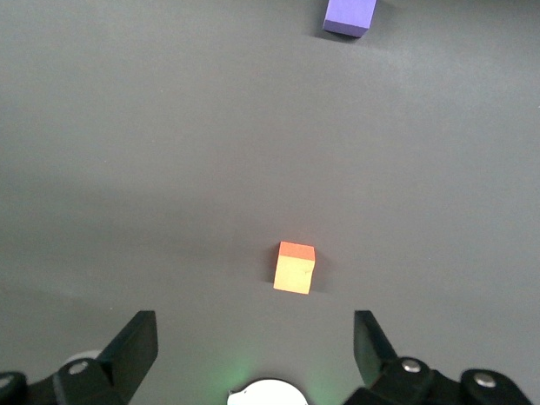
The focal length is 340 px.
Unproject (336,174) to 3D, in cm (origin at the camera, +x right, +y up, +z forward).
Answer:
(11.3, 4.8, 56.7)

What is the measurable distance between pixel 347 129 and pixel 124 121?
375mm

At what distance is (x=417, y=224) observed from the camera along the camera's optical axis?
57.7cm

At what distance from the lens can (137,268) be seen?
2.096ft

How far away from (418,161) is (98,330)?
0.692m

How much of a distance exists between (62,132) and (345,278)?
567 mm

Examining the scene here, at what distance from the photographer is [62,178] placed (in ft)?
1.993

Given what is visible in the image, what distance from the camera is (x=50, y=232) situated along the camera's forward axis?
635mm

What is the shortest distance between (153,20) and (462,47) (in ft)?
1.574

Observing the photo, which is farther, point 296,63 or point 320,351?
point 320,351

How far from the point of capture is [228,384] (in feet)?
2.264

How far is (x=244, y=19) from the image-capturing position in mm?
520

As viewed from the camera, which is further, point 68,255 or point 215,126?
point 68,255

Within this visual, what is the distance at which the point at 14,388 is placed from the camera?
0.321 ft

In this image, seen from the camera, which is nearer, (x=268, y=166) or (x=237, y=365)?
(x=268, y=166)

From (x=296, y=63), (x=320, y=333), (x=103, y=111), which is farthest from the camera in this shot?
(x=320, y=333)

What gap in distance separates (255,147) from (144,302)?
1.230 feet

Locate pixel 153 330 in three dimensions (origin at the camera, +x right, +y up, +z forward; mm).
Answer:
(-54, -59, 155)

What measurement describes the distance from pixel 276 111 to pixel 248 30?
0.428 feet

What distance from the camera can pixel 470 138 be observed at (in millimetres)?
536

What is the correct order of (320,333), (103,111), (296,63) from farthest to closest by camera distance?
1. (320,333)
2. (103,111)
3. (296,63)

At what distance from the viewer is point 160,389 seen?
27.79 inches

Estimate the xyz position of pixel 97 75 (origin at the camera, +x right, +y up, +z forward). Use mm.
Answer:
(-287, 213, 558)
